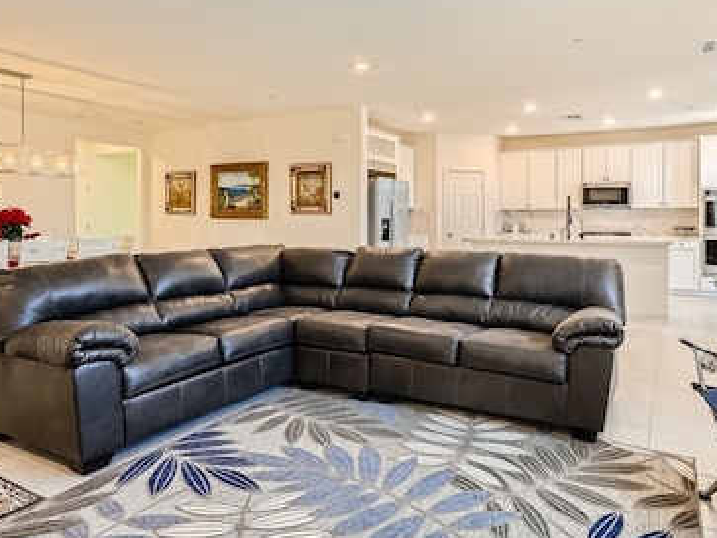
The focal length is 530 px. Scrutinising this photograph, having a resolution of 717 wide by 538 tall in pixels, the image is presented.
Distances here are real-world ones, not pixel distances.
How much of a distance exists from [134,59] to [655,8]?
433cm

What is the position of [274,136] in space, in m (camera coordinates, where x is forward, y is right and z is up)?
(7.50, -1.16, 1.92)

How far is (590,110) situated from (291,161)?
163 inches

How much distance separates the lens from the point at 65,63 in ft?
16.5

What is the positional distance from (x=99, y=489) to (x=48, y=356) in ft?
2.24

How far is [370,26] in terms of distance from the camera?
3.82m

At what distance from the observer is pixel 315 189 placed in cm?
711

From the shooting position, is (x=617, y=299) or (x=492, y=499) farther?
(x=617, y=299)

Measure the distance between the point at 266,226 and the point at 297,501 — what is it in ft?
18.5

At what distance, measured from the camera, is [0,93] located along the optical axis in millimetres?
6352

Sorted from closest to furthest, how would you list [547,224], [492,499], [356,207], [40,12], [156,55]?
[492,499], [40,12], [156,55], [356,207], [547,224]

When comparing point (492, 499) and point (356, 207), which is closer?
point (492, 499)

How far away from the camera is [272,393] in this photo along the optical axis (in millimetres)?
3800

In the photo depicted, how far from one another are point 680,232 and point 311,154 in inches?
232

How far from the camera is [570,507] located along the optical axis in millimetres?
2273

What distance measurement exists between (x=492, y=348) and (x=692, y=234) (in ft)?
21.4

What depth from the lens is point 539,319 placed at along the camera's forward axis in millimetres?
3504

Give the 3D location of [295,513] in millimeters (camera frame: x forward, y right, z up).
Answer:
(2324, -243, -1000)

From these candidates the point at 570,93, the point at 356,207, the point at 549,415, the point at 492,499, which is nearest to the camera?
the point at 492,499

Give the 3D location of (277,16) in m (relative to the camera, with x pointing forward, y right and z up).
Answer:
(3.69, -0.56, 1.82)

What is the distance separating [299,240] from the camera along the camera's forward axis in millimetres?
7397

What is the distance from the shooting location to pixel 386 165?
302 inches
